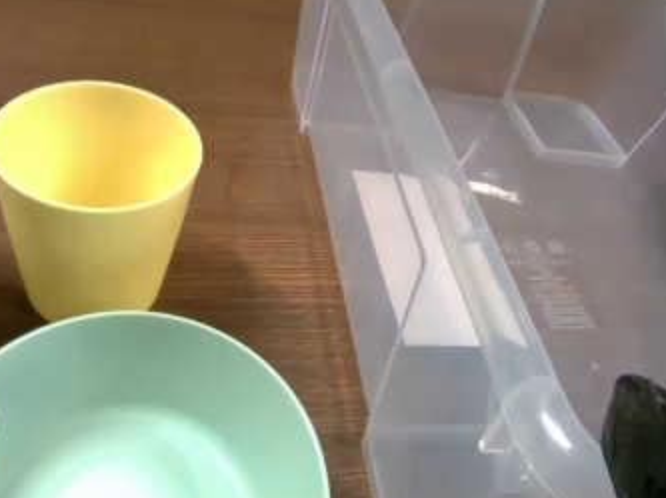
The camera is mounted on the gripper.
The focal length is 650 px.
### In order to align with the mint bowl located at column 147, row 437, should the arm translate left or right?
That's left.

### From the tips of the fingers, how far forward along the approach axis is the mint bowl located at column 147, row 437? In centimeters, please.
10.4 centimeters along the approach axis.

